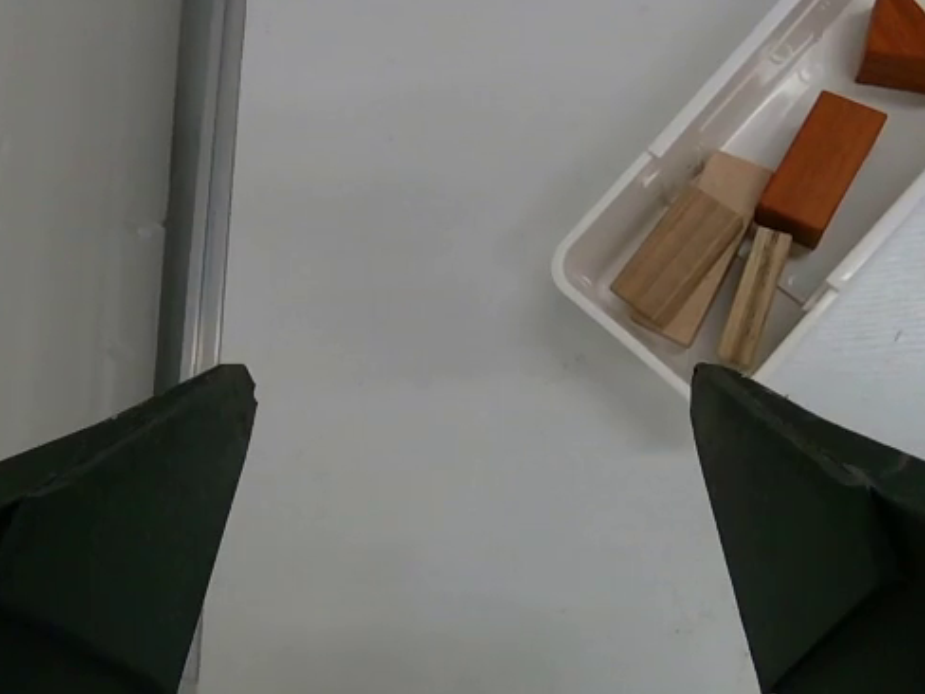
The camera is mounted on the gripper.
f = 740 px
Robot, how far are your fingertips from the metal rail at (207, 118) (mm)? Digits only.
386
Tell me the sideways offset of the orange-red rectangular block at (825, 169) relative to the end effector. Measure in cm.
14.9 to the right
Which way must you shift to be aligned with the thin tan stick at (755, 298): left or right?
right
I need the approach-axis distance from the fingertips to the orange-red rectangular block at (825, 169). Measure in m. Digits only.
0.162
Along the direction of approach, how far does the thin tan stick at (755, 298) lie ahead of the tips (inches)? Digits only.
4.7
